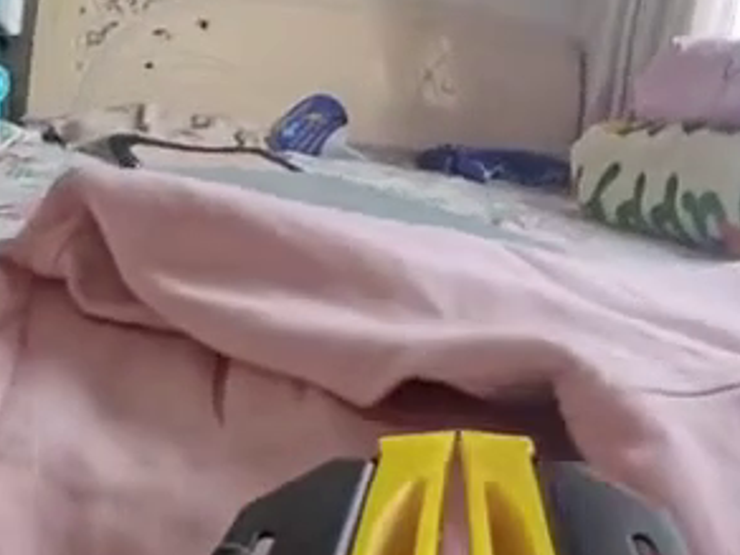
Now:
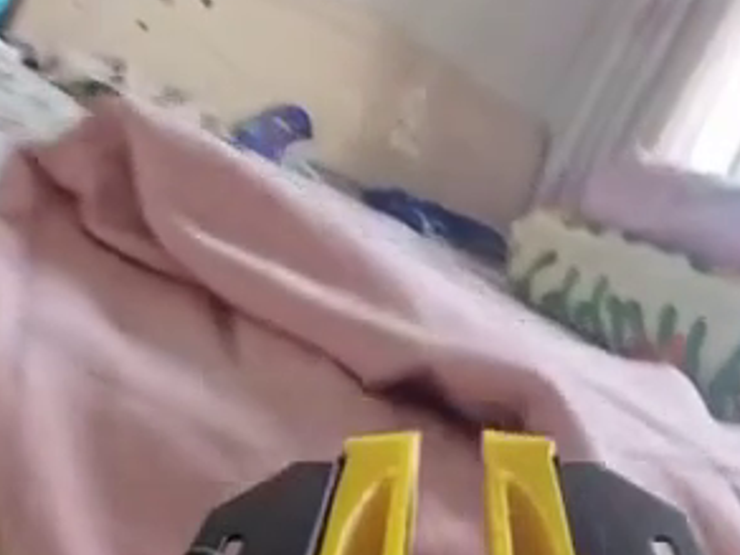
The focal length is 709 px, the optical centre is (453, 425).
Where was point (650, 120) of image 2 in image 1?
[677, 4]
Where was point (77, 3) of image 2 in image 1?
[80, 66]
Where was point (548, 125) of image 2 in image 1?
[579, 39]
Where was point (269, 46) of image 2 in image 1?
[278, 46]
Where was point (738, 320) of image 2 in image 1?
out of view
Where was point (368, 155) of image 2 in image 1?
[408, 121]
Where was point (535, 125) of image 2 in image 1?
[566, 42]
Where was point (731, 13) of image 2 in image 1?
out of view
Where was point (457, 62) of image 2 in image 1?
[469, 4]
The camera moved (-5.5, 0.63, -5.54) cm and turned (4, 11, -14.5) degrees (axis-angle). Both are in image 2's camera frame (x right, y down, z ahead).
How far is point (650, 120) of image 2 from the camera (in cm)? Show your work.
Match in image 1: (677, 4)
Lens distortion: too large to triangulate
Depth by eye ≈ 245.5 cm
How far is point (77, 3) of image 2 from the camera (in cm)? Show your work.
Match in image 1: (80, 66)
Lens distortion: too large to triangulate
Depth by eye ≈ 198.5 cm
